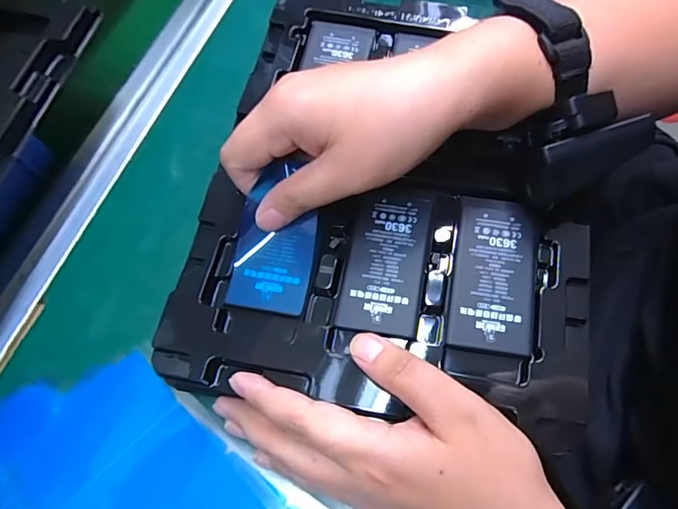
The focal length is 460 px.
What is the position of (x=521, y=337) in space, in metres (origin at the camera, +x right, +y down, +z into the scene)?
(0.094, 0.043, 0.223)

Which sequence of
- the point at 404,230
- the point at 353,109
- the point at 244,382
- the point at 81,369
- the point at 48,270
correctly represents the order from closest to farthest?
the point at 353,109 < the point at 244,382 < the point at 404,230 < the point at 81,369 < the point at 48,270

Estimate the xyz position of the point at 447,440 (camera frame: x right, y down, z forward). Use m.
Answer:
(0.046, 0.078, 0.186)

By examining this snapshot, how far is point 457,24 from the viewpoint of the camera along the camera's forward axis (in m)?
0.31

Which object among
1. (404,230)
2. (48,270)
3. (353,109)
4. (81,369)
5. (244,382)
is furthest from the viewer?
(48,270)

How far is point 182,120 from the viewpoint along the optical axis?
361 mm

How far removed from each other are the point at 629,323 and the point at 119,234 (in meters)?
0.35

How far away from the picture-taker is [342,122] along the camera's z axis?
0.20 metres

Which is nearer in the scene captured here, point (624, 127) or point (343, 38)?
point (624, 127)

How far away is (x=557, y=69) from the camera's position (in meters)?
0.22

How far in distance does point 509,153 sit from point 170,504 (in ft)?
0.90

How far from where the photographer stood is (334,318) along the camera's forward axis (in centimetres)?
24.3

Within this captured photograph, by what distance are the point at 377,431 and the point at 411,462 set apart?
0.02 metres

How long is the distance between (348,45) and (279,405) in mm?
238

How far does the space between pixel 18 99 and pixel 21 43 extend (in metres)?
0.05

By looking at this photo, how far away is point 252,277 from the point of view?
256mm

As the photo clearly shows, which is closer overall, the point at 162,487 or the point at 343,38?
the point at 162,487

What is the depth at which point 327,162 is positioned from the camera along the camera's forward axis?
21.4 centimetres

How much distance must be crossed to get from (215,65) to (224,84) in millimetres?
24

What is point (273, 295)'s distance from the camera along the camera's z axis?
0.25 meters

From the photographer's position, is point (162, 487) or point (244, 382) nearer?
point (244, 382)

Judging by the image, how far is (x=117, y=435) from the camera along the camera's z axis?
27.0 cm

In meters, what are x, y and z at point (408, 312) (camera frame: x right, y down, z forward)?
(0.037, 0.031, 0.237)
